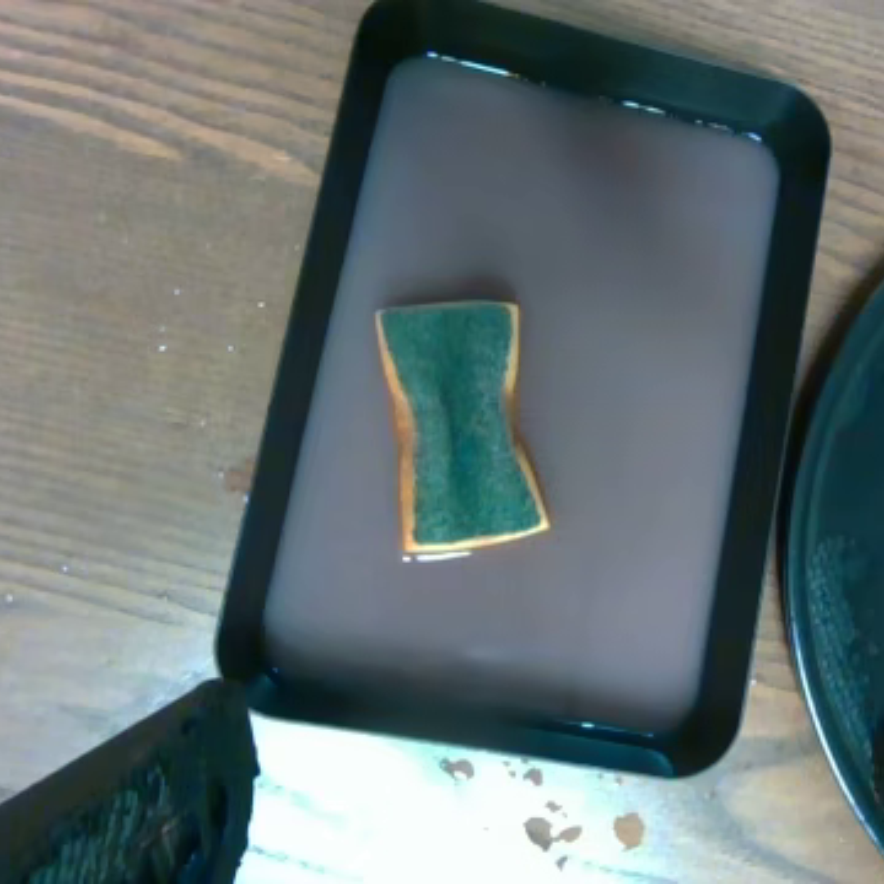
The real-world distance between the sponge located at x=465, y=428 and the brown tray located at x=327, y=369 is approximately 0.063 meters.
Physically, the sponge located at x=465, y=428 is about 0.093 meters in length.
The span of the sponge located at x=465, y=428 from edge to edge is 0.047 meters.
